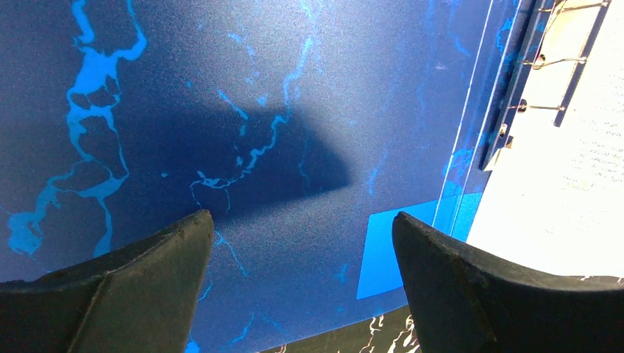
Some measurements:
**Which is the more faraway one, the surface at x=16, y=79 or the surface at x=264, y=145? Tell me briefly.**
the surface at x=264, y=145

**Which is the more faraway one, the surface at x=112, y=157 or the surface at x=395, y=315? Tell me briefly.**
the surface at x=395, y=315

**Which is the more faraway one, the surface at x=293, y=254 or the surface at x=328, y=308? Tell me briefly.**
the surface at x=328, y=308

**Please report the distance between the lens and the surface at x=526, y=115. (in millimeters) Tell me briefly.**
Roughly 186 millimeters.

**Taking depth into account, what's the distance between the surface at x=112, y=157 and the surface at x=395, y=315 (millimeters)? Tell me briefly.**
Around 226 millimeters.

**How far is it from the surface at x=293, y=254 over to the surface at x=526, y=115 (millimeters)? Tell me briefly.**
Around 160 millimeters.

